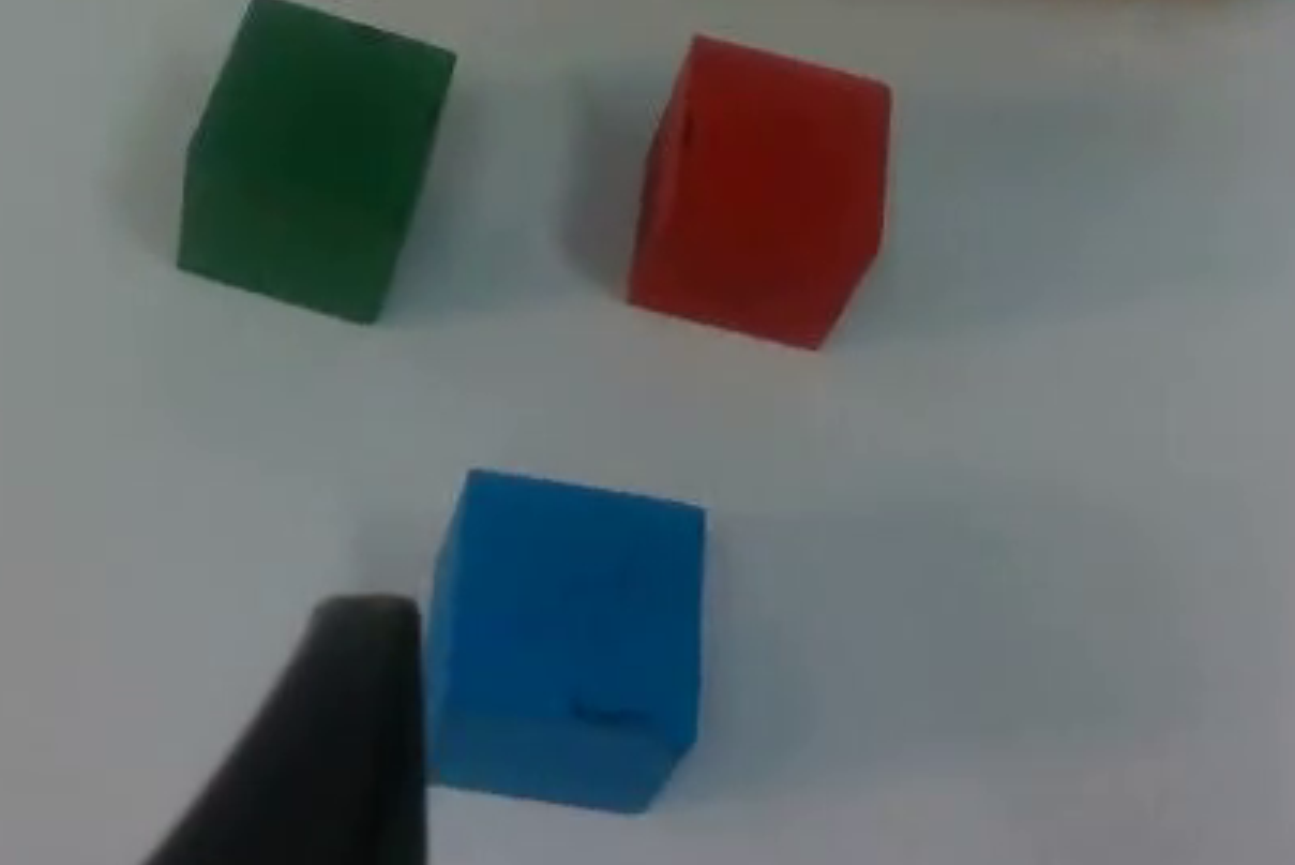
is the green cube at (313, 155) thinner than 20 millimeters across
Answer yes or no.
no

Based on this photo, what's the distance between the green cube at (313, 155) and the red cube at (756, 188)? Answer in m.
Straight line: 0.101 meters.

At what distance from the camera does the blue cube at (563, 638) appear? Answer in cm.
Looks like 37.9 centimeters.

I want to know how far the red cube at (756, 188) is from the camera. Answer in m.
The red cube at (756, 188) sits about 0.447 meters away.

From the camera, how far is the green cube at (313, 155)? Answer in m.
I'd estimate 0.432 meters.

